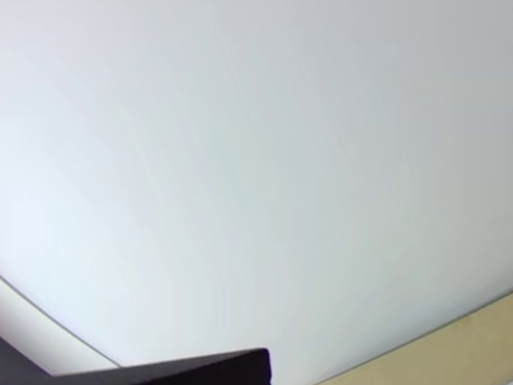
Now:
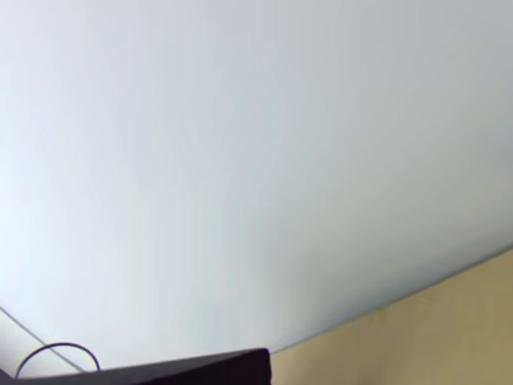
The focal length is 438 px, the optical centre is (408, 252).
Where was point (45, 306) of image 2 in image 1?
[119, 333]
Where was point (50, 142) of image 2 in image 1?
[115, 180]
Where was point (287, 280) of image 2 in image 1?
[368, 296]
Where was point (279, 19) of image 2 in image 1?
[341, 44]
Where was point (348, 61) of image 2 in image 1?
[415, 80]
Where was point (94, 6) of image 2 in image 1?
[146, 46]
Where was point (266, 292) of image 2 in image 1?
[347, 309]
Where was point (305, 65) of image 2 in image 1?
[371, 88]
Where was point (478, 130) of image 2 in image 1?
out of view
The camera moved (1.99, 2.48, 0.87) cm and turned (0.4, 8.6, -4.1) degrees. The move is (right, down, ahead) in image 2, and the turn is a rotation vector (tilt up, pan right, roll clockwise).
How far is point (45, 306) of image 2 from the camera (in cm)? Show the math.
Match in image 1: (119, 333)
Lens distortion: too large to triangulate
Estimated depth: about 78.5 cm
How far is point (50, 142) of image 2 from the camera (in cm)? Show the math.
Match in image 1: (115, 180)
Lens distortion: too large to triangulate
Estimated depth: about 51.6 cm
